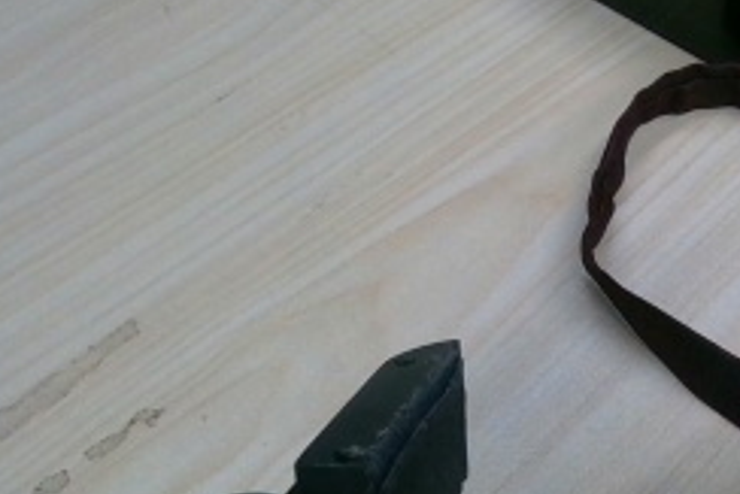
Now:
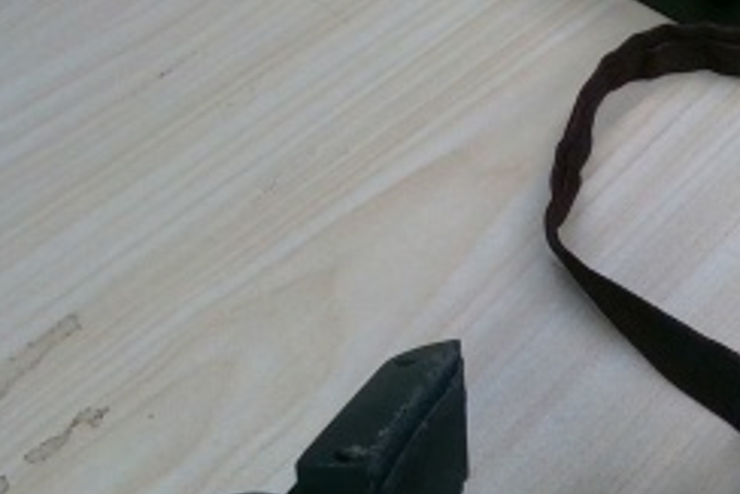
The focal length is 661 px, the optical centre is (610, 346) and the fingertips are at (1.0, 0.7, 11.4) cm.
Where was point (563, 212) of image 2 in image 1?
[598, 235]
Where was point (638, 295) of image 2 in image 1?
[667, 313]
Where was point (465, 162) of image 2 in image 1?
[505, 186]
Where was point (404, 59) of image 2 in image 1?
[448, 89]
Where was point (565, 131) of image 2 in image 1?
[601, 160]
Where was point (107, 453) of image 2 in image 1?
[162, 451]
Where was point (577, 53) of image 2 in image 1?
[612, 87]
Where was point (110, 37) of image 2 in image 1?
[171, 63]
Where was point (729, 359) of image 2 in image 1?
out of view
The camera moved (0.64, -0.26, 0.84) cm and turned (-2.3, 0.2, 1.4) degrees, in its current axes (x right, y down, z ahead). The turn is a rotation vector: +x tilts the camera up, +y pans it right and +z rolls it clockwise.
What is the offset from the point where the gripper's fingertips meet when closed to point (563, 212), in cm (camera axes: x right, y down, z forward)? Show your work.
Same point in image 1: (598, 235)
Lens distortion: small
Without the rotation = (598, 235) rotated by (2.3, -0.2, -1.4) degrees = (593, 208)
Shift in x = 593 - 563 = 30 px
Pixels from centre = 593 - 610 = -17 px
Depth = (focal length * move right - pixels from centre * move ahead) / shift = (661 * 0.64 - (-17) * 0.84) / 30 = (423.04 - (-14.28)) / 30 = 437.32 / 30 = 14.6 cm
Right of the camera = (x - centre x) * depth / focal length = (563 - 610) * 14.6 / 661 = -1.0 cm
Down from the camera = (y - centre y) * depth / focal length = (212 - 346) * 14.6 / 661 = -3.0 cm
From the fingertips = (right, down, depth) - fingertips = (-1.0, -3.0, 14.6) - (1.0, 0.7, 11.4) = (-2.0, -3.7, 3.2) cm
Is that point where the fingertips would close? no
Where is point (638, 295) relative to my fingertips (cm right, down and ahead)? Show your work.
Same point in image 1: (667, 313)
Lens distortion: small
Without the rotation = (667, 313) rotated by (2.3, -0.2, -1.4) degrees = (664, 285)
Shift in x = 664 - 638 = 26 px
Pixels from centre = 664 - 610 = 54 px
Depth = (focal length * move right - pixels from centre * move ahead) / shift = (661 * 0.64 - 54 * 0.84) / 26 = (423.04 - 45.36) / 26 = 377.68 / 26 = 14.5 cm
Right of the camera = (x - centre x) * depth / focal length = (638 - 610) * 14.5 / 661 = 0.6 cm
Down from the camera = (y - centre y) * depth / focal length = (295 - 346) * 14.5 / 661 = -1.1 cm
From the fingertips = (right, down, depth) - fingertips = (0.6, -1.1, 14.5) - (1.0, 0.7, 11.4) = (-0.4, -1.8, 3.1) cm
Is that point where the fingertips would close? no
